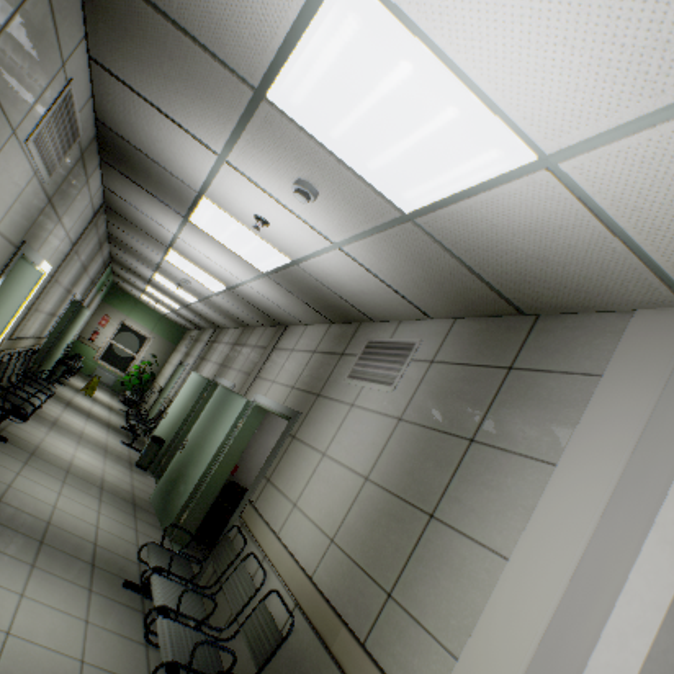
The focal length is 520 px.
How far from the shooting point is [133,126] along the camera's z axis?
3.88 m

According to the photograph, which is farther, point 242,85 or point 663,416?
point 242,85

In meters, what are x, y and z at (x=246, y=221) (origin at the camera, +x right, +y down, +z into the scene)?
(-0.79, -0.97, 4.47)

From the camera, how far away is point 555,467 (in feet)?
8.13

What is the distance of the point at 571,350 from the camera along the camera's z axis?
2.84 metres

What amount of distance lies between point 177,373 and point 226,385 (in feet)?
20.8

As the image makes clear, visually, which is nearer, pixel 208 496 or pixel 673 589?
pixel 673 589

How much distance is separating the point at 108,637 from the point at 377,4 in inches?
165

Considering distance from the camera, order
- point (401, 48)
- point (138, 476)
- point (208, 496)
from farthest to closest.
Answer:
point (138, 476) > point (208, 496) > point (401, 48)

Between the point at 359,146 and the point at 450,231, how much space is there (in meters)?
0.67

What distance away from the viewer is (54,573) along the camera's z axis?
4.04 meters

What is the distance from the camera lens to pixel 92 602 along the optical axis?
156 inches

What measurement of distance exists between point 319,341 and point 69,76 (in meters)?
3.72

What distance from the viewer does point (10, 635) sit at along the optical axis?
3027 millimetres

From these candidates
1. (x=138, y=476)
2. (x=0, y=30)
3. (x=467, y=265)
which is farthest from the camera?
(x=138, y=476)

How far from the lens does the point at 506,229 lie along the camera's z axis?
8.46 feet

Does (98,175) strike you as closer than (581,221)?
No

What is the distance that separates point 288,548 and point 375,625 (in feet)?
4.41

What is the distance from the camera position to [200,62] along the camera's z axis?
2.65 metres

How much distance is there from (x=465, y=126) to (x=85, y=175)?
13.9 ft

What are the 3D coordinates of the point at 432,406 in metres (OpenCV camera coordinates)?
(0.63, 0.48, 3.55)

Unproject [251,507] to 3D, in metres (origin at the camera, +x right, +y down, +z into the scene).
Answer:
(-0.83, 1.64, 4.90)

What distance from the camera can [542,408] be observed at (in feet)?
9.06
